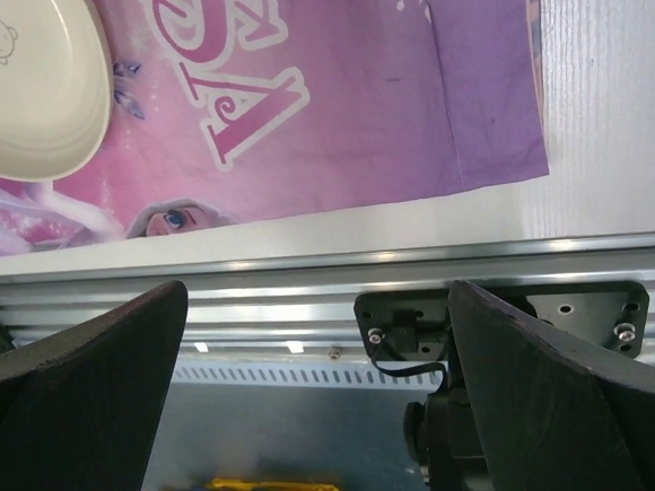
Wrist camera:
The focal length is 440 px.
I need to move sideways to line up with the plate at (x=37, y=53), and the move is 18cm left.
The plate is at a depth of 27cm.
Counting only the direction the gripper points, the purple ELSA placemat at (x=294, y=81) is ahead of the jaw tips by 15cm.
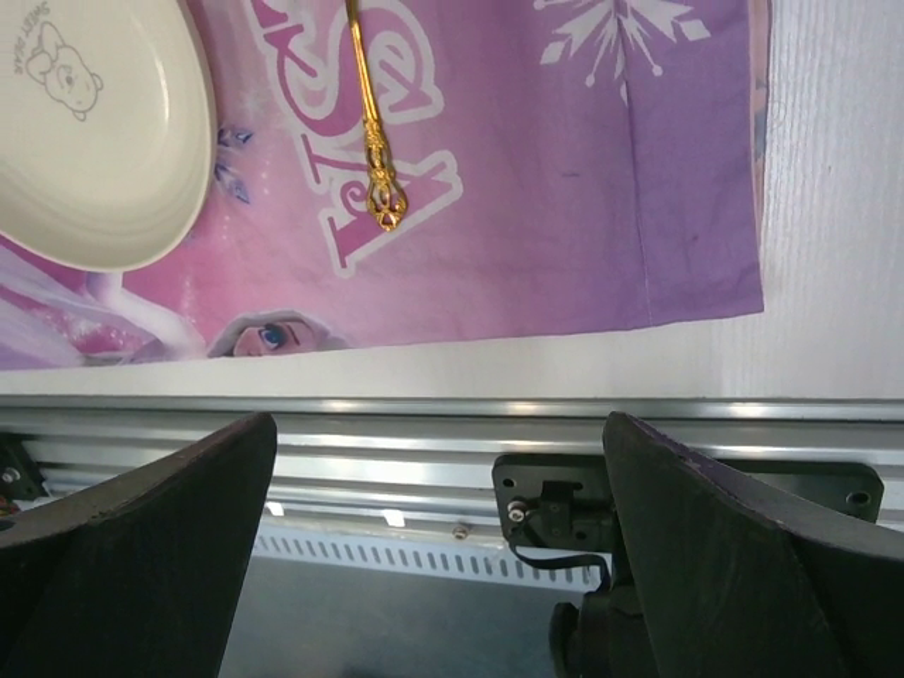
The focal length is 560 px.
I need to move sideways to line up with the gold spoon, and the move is 3cm left.
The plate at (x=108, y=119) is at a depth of 28cm.
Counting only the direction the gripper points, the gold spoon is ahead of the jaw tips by 14cm.
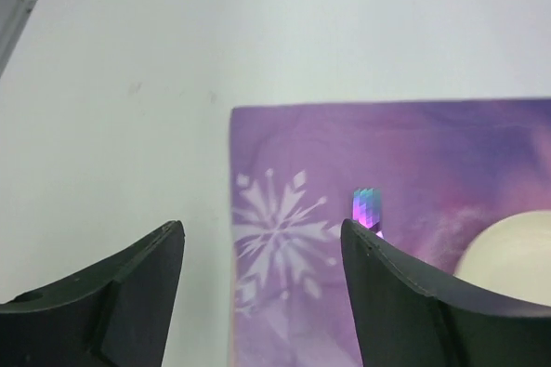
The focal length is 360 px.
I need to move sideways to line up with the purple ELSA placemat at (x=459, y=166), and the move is 20cm right.
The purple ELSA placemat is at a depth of 36cm.
